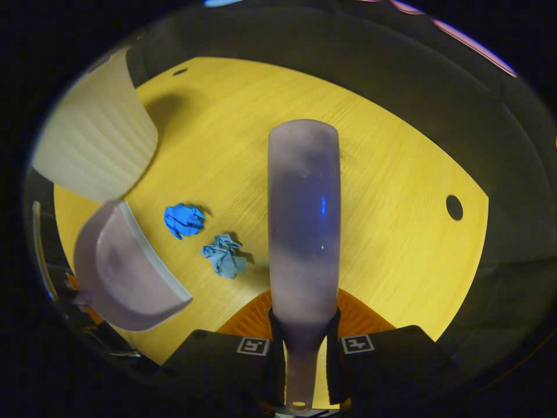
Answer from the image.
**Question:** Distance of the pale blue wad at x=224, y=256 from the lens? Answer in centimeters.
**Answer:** 19.2 cm from the camera.

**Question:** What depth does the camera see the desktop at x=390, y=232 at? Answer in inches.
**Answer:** Its depth is about 8.5 in.

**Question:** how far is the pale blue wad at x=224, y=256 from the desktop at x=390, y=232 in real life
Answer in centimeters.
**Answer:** Looks like 21.3 cm.

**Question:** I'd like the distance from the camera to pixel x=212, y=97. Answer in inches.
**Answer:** Approximately 11.5 in.

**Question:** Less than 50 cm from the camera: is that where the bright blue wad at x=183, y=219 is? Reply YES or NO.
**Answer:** YES

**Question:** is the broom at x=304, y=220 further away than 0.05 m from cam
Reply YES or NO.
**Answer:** YES

